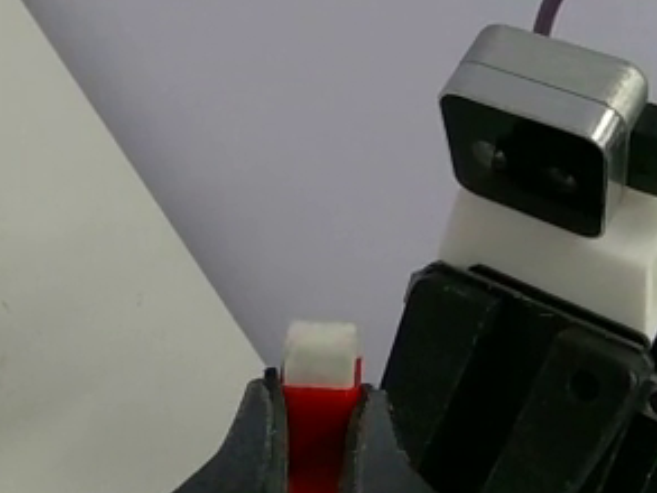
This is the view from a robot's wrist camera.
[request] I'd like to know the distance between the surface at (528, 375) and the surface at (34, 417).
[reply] That's roughly 45.3 centimetres.
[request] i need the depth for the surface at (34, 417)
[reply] About 58.0 centimetres.
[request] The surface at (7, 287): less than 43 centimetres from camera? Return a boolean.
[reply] false
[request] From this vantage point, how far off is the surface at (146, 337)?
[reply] 73.1 centimetres from the camera.
